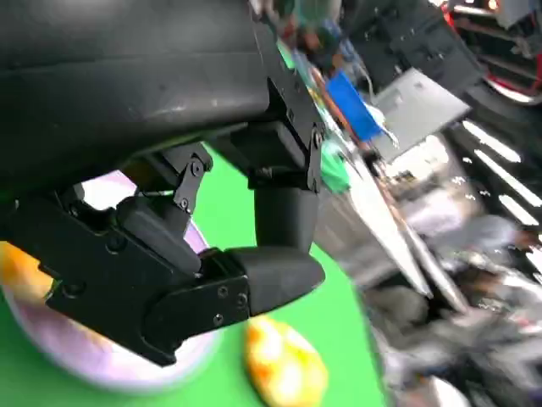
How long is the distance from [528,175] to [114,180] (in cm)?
496.5

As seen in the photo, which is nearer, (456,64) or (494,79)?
(456,64)

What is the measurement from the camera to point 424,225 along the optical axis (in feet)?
12.360

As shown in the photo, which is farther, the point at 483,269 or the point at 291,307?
the point at 483,269

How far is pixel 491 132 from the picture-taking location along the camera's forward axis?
4.213 meters

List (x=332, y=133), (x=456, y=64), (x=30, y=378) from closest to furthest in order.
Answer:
(x=30, y=378) → (x=332, y=133) → (x=456, y=64)

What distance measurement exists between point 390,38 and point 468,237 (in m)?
2.192

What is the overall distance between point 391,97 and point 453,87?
2.999 feet

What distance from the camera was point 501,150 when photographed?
418.1cm

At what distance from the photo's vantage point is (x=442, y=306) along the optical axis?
3.356m

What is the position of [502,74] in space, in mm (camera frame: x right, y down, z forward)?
(2775, -1603, 4030)

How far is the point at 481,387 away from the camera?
9.935ft

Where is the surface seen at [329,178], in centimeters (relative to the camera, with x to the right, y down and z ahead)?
(16.6, -8.2, 104.0)

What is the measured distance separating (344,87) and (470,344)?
123.99 inches

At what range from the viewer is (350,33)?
2347mm

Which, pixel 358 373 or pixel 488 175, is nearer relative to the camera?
pixel 358 373

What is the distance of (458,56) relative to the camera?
218.2 cm

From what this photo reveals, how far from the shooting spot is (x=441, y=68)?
2.213 m

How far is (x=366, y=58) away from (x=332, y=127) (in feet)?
5.175

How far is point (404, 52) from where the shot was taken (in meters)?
2.265

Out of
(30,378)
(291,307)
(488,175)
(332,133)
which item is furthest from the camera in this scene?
(488,175)

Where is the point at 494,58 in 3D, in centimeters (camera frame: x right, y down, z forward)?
(263.0, -177.3, 396.8)

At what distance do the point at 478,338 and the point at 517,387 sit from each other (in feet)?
1.471
